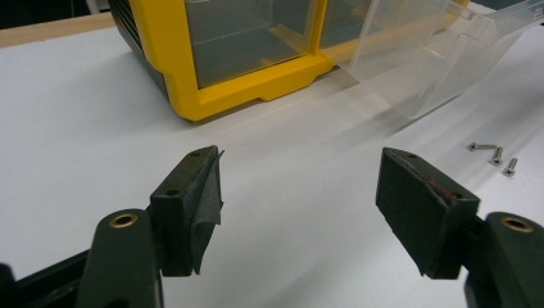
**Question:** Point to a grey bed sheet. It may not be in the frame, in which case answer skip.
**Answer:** skip

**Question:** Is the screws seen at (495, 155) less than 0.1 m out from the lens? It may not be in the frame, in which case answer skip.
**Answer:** nope

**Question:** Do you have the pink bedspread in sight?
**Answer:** nope

